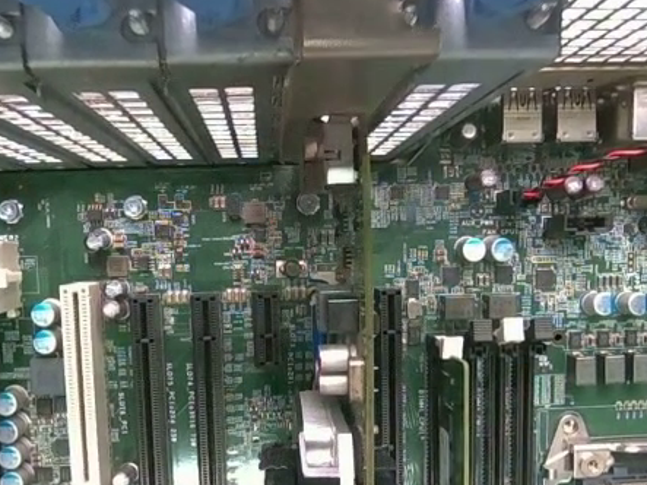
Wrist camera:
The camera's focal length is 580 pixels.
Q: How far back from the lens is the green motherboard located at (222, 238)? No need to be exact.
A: 8 in
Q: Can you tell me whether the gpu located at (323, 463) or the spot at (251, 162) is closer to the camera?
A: The gpu located at (323, 463)
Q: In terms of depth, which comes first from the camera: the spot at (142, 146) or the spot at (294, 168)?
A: The spot at (142, 146)
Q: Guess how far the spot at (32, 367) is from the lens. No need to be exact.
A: 7 in
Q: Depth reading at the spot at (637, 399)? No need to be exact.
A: 8 in
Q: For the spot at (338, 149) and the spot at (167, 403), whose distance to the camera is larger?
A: The spot at (167, 403)
